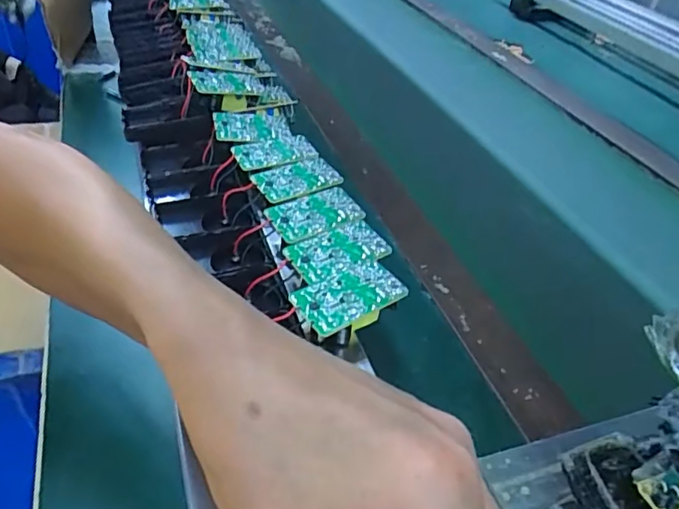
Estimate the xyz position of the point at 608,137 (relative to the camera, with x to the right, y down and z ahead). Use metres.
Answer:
(0.341, -0.148, 0.691)

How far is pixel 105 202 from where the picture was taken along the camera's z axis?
0.26m

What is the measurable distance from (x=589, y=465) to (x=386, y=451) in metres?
0.19

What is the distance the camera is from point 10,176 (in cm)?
27.8

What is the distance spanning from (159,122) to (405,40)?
2.816 ft

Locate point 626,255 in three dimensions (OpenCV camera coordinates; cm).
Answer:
(32.8, 0.1, 62.1)

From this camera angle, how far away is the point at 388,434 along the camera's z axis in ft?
0.55

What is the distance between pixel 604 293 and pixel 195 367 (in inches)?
20.48

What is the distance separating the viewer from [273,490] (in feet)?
0.55

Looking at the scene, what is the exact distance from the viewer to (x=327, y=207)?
38.7 centimetres

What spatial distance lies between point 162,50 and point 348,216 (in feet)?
1.09

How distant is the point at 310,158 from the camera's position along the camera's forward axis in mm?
435

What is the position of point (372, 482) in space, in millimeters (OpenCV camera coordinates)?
(10, 69, 165)

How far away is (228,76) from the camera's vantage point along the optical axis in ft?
1.62

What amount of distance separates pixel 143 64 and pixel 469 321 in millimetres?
407

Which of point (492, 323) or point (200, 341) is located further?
point (492, 323)

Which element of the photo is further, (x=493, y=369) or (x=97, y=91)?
(x=97, y=91)

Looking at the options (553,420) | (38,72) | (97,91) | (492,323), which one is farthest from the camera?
(38,72)

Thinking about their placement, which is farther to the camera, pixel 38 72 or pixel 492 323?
pixel 38 72

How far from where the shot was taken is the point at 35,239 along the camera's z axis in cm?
27.1

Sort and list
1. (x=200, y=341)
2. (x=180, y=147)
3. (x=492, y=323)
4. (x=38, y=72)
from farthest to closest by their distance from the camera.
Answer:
(x=38, y=72)
(x=180, y=147)
(x=492, y=323)
(x=200, y=341)

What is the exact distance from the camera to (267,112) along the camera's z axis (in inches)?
18.93

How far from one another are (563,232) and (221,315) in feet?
1.60
